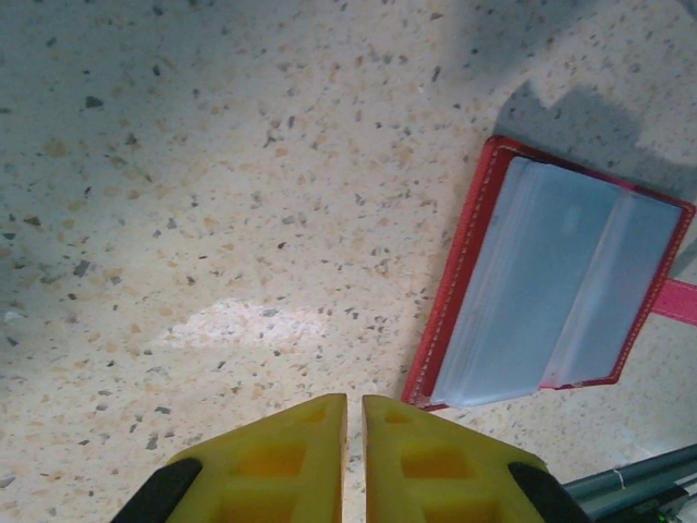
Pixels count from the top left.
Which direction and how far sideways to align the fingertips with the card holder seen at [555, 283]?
7.9 cm right
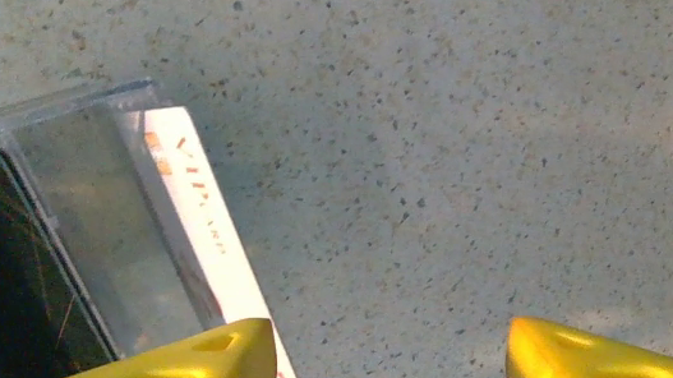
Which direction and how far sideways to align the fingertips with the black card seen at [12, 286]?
9.5 cm left
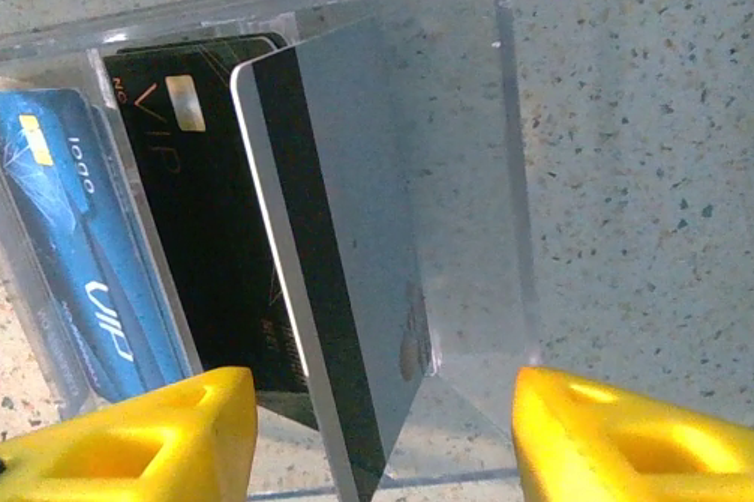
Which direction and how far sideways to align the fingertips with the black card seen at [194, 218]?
3.9 cm left
